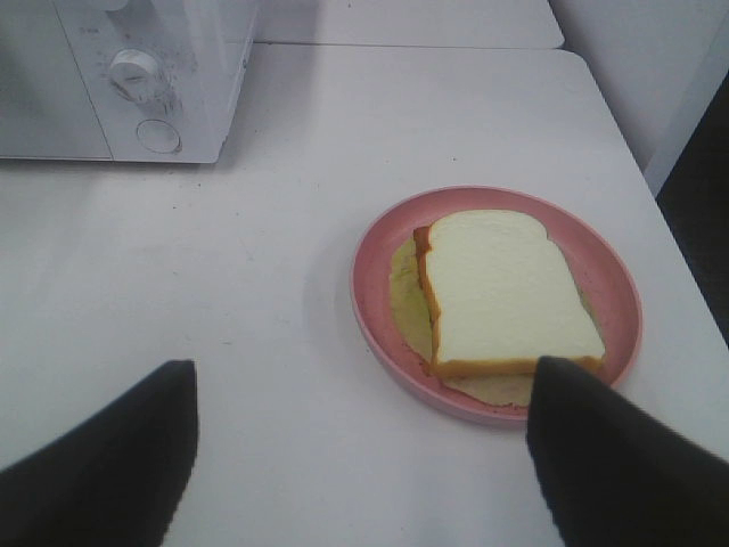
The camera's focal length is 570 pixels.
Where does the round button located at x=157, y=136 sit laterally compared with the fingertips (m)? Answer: It comes to 0.170 metres left.
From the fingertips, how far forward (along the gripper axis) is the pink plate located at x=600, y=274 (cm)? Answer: It's 30.5 centimetres.
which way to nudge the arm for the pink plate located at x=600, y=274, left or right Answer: I'm going with right.
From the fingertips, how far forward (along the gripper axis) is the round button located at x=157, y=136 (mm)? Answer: 399 millimetres from the fingertips.
